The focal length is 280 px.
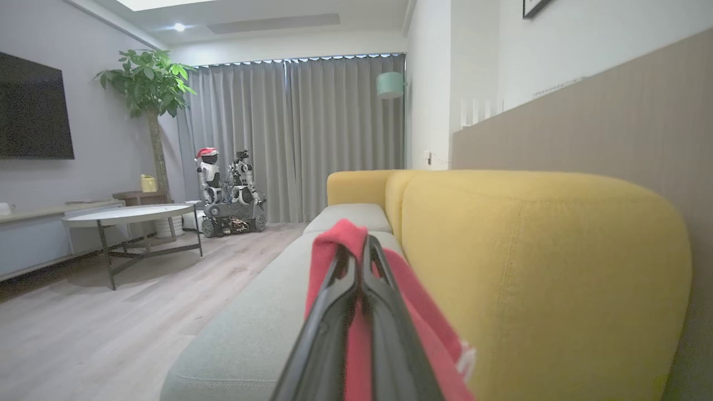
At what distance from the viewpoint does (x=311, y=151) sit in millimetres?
3590

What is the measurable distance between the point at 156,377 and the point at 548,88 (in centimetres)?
186.8

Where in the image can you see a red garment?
(333, 240)

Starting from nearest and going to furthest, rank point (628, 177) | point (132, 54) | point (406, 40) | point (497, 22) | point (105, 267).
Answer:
point (628, 177) → point (497, 22) → point (105, 267) → point (132, 54) → point (406, 40)

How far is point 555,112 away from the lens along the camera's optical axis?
71.6 cm

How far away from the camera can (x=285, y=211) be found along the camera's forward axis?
3.734m

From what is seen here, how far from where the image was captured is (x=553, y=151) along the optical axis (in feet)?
2.391

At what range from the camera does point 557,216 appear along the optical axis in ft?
1.227

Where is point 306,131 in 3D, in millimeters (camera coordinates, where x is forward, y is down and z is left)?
(3551, -1183, 657)

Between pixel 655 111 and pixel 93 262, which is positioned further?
pixel 93 262

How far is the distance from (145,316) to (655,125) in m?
1.945

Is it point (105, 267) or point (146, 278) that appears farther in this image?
point (105, 267)

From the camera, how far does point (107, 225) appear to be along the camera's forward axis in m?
1.660

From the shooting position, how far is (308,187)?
12.048 ft

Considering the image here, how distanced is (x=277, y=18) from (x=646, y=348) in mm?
3806

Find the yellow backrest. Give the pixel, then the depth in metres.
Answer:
[535, 268], 0.378 metres

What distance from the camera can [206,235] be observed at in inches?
121.44

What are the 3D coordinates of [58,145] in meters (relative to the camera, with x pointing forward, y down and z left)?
(2.063, -0.615, 2.366)

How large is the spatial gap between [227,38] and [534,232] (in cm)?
418.1
